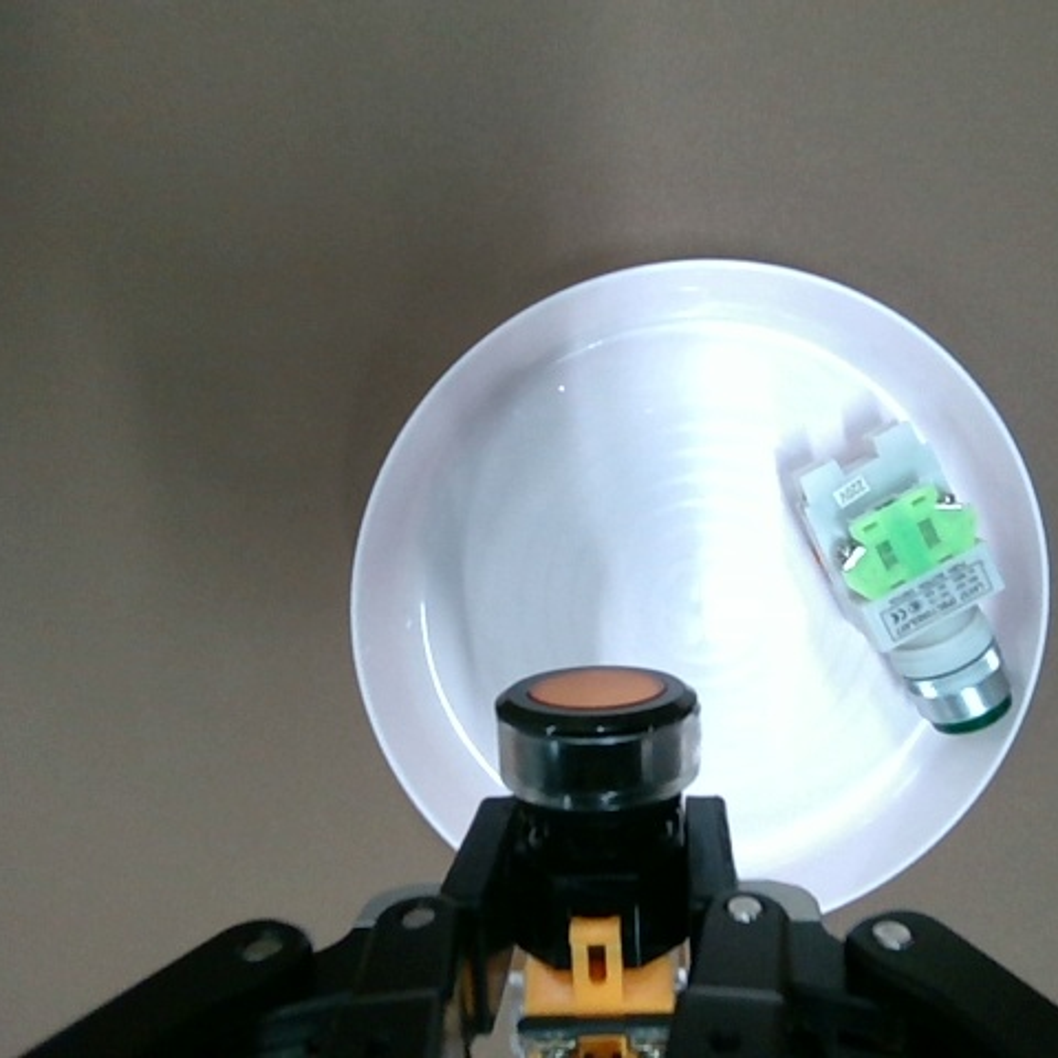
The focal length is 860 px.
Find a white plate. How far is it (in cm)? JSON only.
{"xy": [580, 497], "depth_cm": 23.3}
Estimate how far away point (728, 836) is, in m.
0.14
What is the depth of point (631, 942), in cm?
12.6
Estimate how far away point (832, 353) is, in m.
0.23
